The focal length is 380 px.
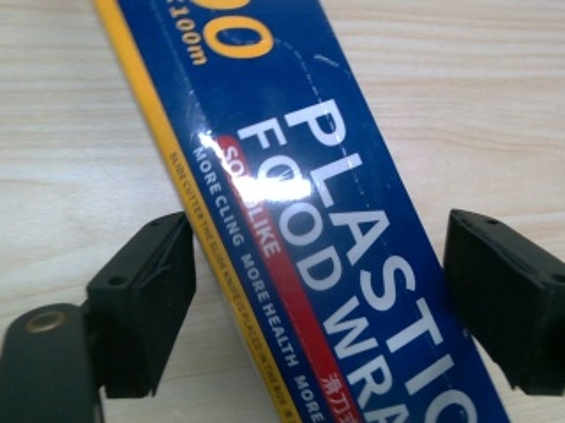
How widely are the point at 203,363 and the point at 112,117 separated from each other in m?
0.091

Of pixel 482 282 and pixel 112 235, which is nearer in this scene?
pixel 482 282

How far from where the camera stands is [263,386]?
5.24 inches

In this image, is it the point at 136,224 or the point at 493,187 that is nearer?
the point at 136,224

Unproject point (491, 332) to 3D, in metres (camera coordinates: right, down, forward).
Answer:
(0.044, 0.026, 0.081)

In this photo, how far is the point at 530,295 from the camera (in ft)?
0.224

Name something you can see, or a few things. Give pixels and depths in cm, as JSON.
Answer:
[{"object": "box", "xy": [323, 219], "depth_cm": 9.2}]

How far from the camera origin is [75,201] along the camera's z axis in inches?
5.02

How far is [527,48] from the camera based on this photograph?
0.168 meters

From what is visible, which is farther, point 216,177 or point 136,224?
point 136,224

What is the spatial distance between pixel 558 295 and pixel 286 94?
7.1cm

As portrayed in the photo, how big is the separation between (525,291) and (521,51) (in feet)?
0.470

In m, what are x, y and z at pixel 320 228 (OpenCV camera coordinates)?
(0.009, 0.004, 0.091)

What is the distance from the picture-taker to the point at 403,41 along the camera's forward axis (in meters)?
0.157

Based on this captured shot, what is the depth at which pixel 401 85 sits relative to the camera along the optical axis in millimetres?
155

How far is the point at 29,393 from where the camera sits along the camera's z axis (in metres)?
0.049

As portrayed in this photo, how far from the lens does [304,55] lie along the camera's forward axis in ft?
0.330

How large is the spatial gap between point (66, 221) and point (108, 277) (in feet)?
0.234
